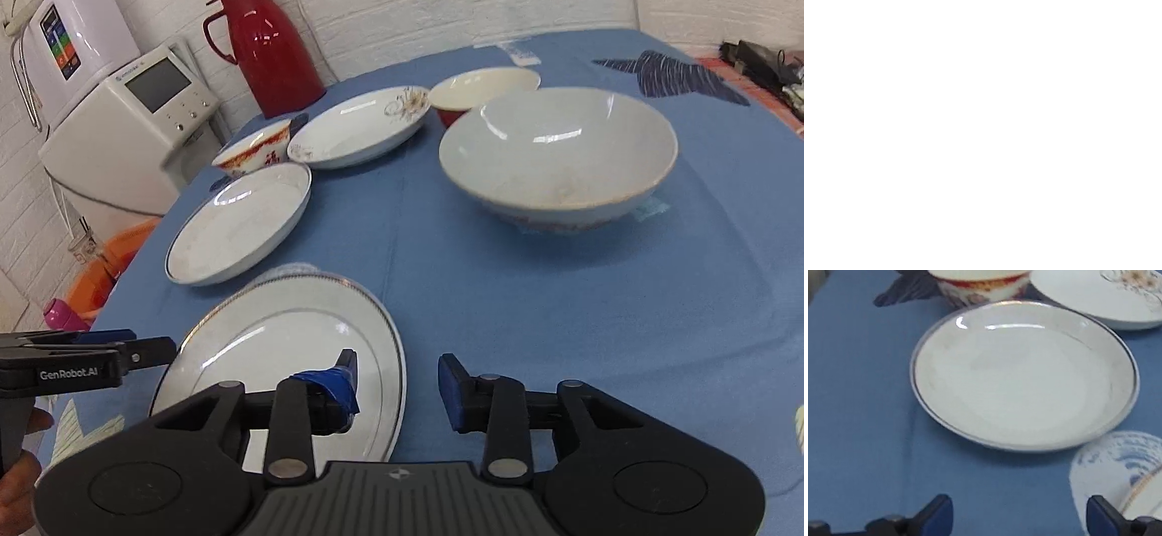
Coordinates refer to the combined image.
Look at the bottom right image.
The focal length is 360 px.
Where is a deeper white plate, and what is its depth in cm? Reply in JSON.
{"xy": [1024, 374], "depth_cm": 29.5}
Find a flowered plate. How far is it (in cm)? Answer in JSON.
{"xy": [1106, 288], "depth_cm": 42.6}
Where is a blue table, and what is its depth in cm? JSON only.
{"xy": [832, 403], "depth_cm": 27.1}
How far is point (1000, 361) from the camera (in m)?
0.30
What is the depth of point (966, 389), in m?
0.28
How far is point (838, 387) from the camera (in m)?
0.28
